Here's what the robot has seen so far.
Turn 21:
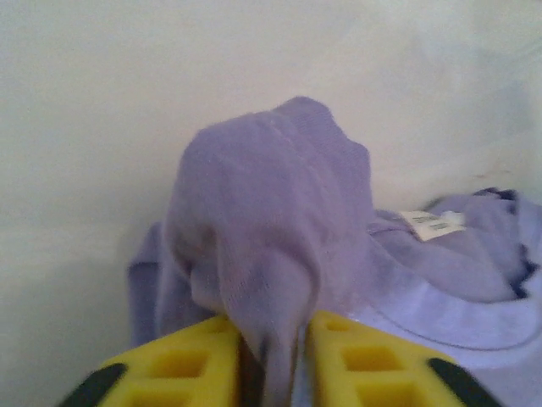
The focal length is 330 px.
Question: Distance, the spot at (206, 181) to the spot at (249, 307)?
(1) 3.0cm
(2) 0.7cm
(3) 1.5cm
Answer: 1

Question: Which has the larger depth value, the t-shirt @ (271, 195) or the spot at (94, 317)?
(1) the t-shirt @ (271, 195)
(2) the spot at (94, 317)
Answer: 2

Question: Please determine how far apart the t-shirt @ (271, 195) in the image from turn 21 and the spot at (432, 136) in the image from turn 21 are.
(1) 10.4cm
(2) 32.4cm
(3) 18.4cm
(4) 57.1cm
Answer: 3

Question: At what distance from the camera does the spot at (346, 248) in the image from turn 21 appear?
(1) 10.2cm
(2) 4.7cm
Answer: 1

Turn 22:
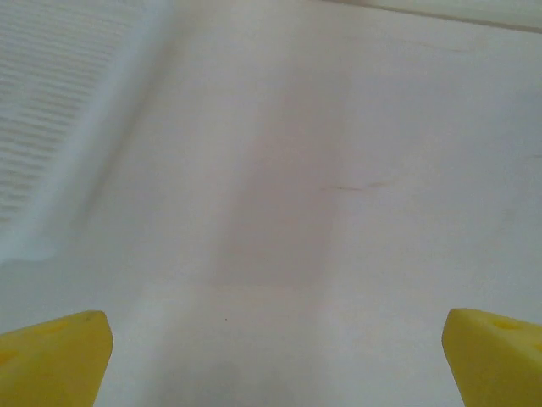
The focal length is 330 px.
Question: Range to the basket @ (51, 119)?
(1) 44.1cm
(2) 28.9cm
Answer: 2

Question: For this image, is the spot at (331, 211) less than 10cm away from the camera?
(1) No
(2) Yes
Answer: 1

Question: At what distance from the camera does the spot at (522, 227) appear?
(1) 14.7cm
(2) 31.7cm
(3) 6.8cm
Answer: 2

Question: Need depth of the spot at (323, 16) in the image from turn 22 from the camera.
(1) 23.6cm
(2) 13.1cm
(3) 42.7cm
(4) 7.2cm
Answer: 3

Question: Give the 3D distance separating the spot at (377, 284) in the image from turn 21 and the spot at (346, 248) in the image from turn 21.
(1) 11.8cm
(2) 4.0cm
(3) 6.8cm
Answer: 3

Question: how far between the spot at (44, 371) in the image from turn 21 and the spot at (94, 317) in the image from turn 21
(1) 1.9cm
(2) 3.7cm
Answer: 1

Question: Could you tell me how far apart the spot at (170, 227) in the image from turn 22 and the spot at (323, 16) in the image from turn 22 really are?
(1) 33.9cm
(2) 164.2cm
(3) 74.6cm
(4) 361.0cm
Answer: 1

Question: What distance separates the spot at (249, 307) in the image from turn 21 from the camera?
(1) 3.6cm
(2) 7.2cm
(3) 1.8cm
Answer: 2

